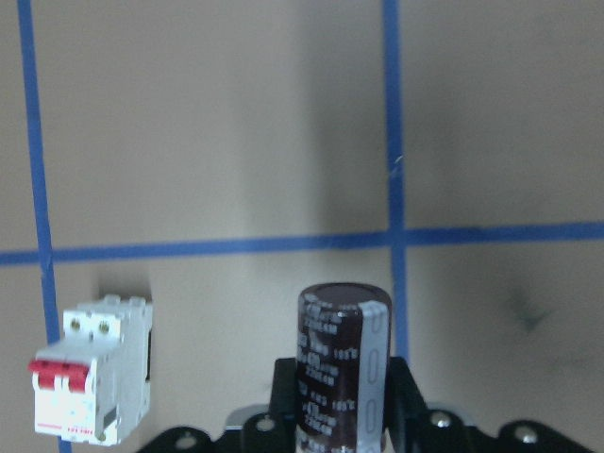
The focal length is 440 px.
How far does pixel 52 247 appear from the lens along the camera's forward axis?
0.288 meters

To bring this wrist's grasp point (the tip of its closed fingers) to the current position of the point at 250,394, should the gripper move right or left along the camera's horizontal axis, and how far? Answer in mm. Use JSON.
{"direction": "left", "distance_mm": 48}

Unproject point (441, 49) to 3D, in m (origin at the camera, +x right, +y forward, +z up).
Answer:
(0.079, 0.254, 0.103)

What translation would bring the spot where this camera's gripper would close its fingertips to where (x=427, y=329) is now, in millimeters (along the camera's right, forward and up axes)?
(62, 107, -5)

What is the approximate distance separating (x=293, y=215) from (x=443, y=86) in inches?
4.62

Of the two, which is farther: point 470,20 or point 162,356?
point 162,356

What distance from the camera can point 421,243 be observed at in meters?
0.264

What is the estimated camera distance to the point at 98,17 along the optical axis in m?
0.273

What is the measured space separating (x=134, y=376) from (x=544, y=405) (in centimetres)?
24.8

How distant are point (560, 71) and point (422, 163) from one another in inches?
3.65

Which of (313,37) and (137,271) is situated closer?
(313,37)

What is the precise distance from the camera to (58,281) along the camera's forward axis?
0.950ft

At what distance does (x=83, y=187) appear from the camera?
0.283 metres

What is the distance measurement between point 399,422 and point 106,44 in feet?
0.894

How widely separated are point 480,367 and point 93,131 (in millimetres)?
284

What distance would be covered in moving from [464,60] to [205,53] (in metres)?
0.155

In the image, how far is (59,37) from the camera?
0.277m

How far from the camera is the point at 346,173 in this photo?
265 mm

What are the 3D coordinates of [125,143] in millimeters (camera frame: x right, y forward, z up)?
(-115, 278, 52)

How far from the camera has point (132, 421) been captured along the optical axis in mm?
263

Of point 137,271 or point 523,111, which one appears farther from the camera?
point 137,271

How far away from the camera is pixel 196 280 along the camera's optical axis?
0.280m

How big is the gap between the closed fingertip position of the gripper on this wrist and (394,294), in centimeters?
11.7

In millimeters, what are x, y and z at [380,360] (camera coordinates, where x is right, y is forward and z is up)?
(23, 135, -42)

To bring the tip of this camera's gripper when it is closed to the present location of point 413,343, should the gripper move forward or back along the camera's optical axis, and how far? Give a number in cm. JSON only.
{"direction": "forward", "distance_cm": 10.9}
